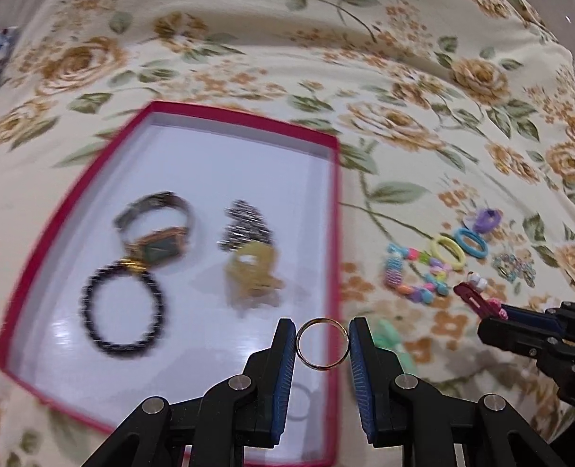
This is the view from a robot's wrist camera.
Q: Tell me if the point at [123, 285] is nearer to the camera than 0.4 meters. (Y/N)
A: Y.
Q: Estimate the camera's range to the point at [261, 257]. Give it in meters. A rough figure will do.
A: 0.17
Q: Compute the depth of the point at [518, 362] in camera coordinates. Give it in meters. A rough figure will do.
A: 0.17
Q: Estimate the real-world distance between the point at [144, 151] and the point at [478, 252]. Give it in meters. A rough figure will do.
A: 0.35
Q: The point at [432, 115] or the point at [478, 252]: which one is farther away from the camera?
A: point at [432, 115]
Q: Guess how far the point at [144, 151] is from the lens. Give it in meters. A rough figure will do.
A: 0.26
